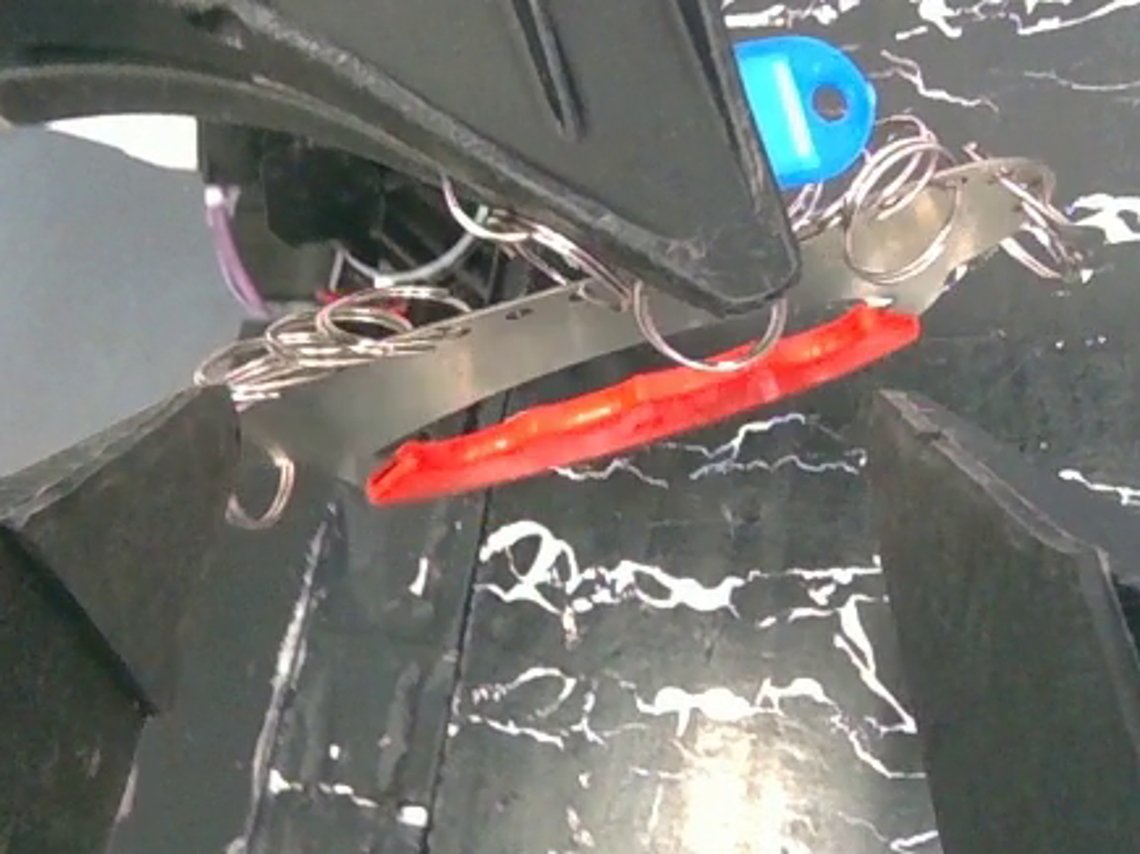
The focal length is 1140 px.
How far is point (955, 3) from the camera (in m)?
0.415
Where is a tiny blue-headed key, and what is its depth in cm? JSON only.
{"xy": [811, 98], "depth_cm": 16.4}
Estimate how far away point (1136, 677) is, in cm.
7.7
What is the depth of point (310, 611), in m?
0.407
